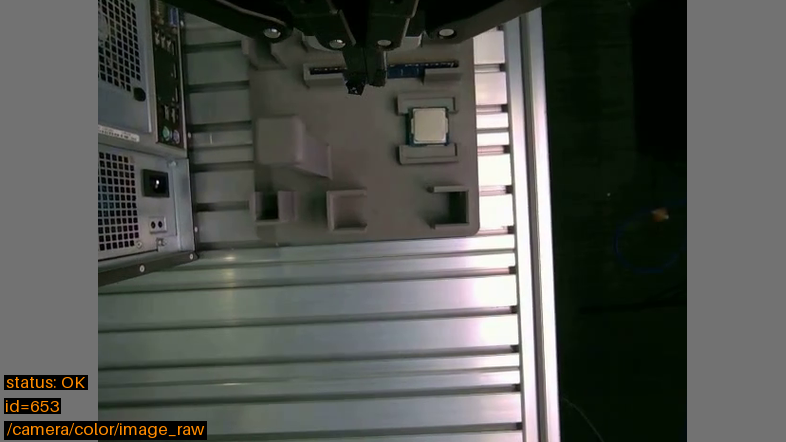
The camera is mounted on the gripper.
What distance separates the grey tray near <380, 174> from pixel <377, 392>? around 8.7in
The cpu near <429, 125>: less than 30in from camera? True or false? true
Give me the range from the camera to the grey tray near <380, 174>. around 14.4in
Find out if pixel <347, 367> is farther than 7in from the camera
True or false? true
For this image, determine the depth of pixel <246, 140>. around 14.7in
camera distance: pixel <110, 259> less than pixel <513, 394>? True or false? true
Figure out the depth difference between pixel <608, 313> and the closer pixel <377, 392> around 33.1in
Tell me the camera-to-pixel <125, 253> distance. around 11.6in
